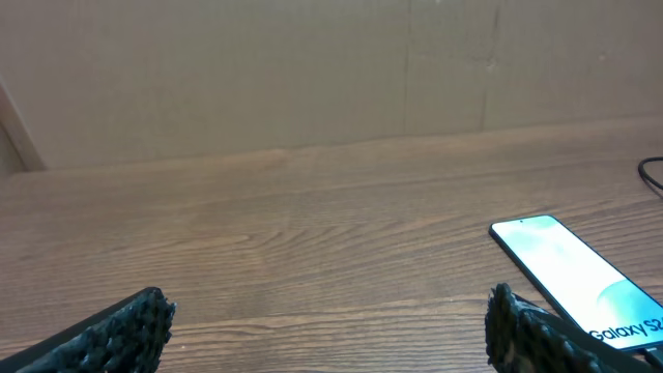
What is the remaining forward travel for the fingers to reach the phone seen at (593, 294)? Close to 14.3 centimetres.
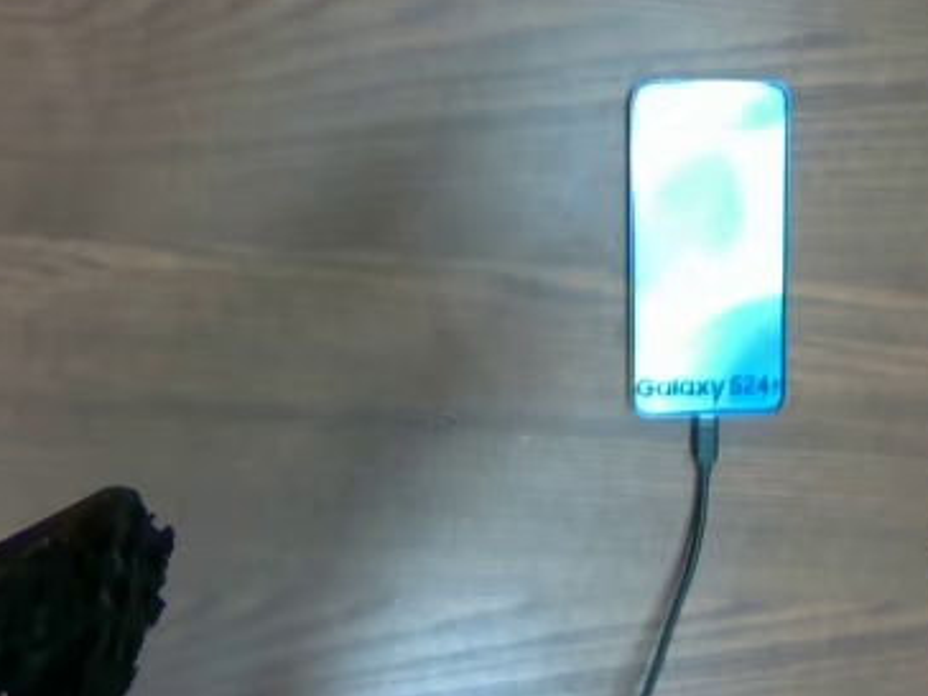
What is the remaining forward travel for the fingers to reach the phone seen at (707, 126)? Close to 30.4 centimetres.
